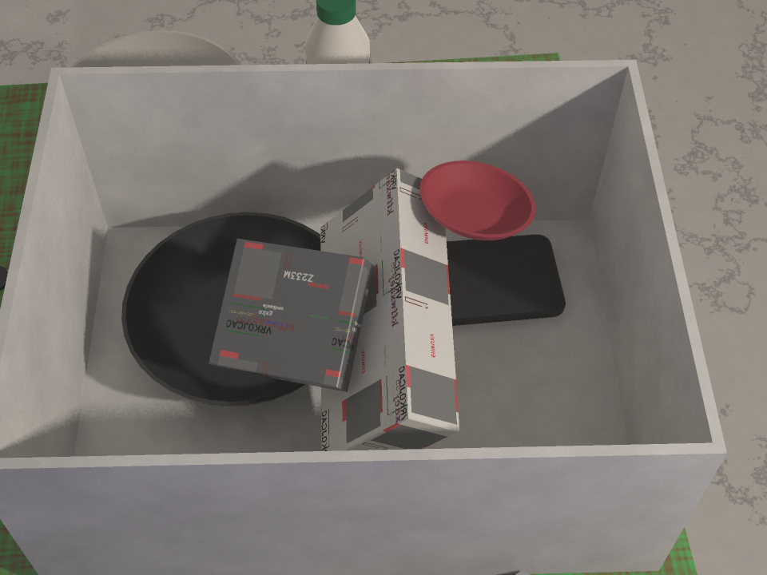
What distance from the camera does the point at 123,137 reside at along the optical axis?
794 mm

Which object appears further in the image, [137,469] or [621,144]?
[621,144]

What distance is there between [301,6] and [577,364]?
1.80 meters

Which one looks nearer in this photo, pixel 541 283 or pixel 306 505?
pixel 306 505

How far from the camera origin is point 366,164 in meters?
0.82

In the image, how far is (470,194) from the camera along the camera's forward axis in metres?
0.75

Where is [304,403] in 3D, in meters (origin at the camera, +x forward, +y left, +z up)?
(0.786, 0.056, -0.083)

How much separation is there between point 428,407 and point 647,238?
0.18m

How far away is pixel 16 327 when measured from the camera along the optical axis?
0.64 m

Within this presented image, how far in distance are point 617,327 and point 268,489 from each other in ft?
1.03

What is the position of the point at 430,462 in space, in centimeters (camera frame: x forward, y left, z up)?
(58.0, -2.5, -9.3)

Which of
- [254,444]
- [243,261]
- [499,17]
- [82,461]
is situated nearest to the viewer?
[82,461]

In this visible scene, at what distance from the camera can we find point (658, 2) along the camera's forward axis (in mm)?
2455

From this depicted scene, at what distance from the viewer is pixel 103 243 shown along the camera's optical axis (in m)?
0.86

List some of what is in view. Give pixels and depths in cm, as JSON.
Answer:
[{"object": "box", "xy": [395, 325], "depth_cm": 67.7}]

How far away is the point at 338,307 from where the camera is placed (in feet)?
2.26

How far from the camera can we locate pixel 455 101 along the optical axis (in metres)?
0.77

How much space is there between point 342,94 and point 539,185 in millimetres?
181
